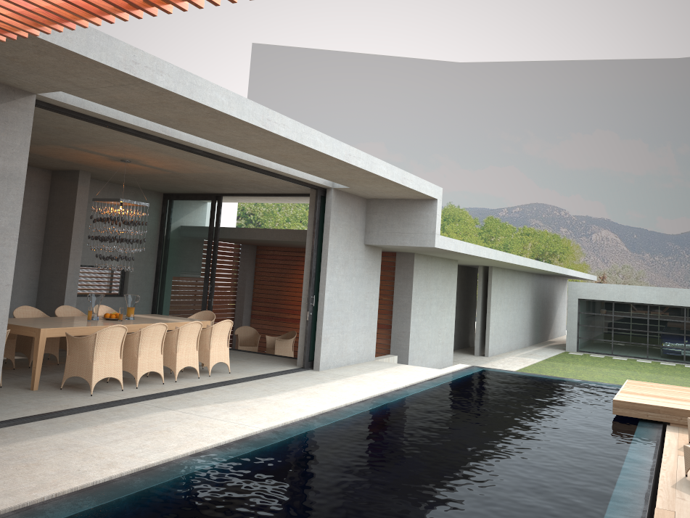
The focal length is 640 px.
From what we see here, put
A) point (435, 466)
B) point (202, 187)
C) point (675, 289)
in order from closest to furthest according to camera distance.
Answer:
point (435, 466) < point (202, 187) < point (675, 289)

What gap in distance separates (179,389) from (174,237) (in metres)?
6.18

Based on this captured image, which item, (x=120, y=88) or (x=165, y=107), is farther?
(x=165, y=107)

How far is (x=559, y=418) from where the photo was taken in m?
8.78

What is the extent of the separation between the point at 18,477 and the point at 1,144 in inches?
117

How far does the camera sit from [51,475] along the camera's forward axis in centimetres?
518

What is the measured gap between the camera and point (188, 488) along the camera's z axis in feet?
16.8

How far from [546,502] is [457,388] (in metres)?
5.38

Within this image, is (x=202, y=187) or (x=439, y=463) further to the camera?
(x=202, y=187)

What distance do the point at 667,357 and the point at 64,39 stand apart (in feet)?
81.5

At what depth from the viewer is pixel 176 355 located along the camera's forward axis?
9377mm

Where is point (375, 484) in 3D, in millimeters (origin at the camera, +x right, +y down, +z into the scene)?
(255, 1873, 5509)

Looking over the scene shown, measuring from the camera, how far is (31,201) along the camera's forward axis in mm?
11629

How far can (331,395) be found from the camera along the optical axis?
30.6 ft

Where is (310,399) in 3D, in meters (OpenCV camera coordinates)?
(-0.46, 1.90, 8.92)

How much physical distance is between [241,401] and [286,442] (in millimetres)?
1958

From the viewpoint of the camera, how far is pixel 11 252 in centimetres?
616

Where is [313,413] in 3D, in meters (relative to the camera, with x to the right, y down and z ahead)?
(-0.39, 1.88, 8.06)

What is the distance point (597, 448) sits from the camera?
23.9 feet

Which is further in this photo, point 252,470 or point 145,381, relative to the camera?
point 145,381

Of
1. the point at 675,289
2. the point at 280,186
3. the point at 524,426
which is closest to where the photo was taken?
the point at 524,426

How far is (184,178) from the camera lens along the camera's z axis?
460 inches

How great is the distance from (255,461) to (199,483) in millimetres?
775
